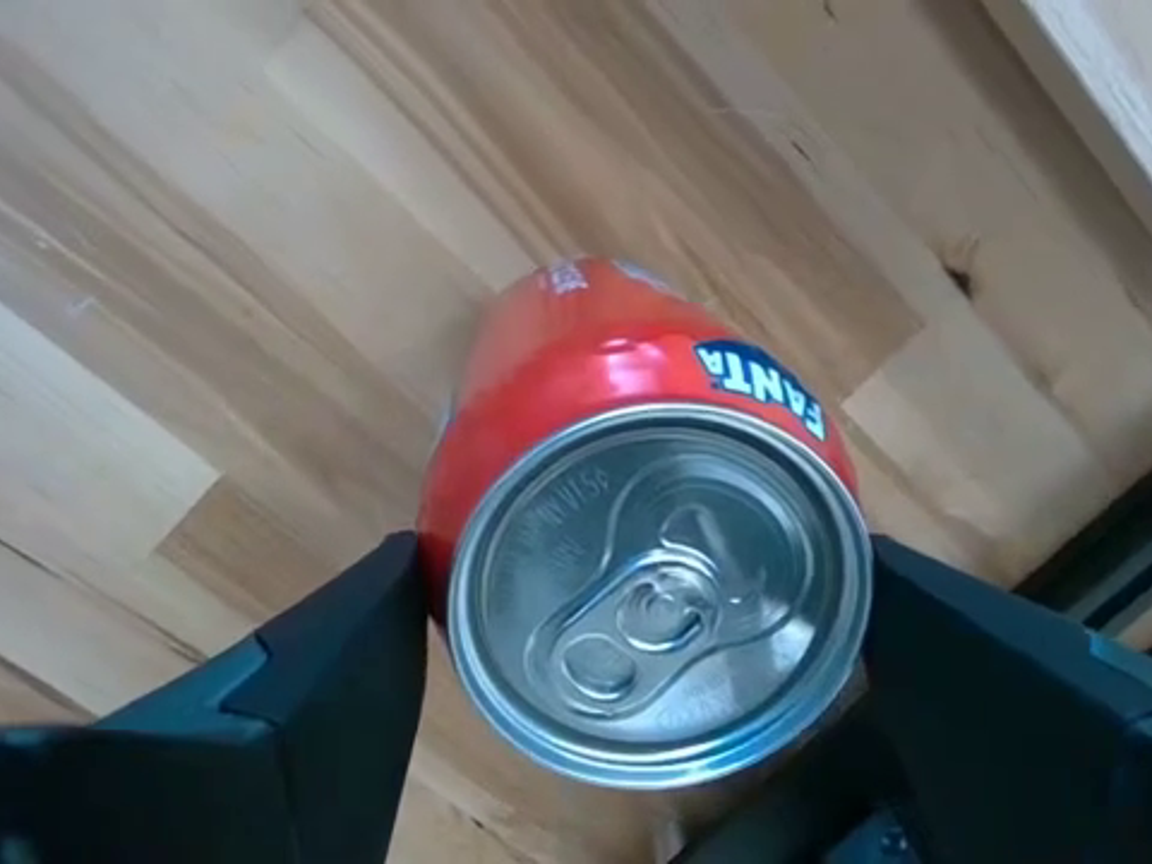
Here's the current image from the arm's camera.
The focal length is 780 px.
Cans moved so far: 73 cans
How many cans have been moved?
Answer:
73 cans
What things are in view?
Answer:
A red-orange Fanta can between two dark gripper fingers, above a wooden surface.
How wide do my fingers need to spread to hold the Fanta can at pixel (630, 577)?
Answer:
5.7 centimetres
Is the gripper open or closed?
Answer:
Partly open, around a can.
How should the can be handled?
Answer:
Grip gently to avoid denting it.
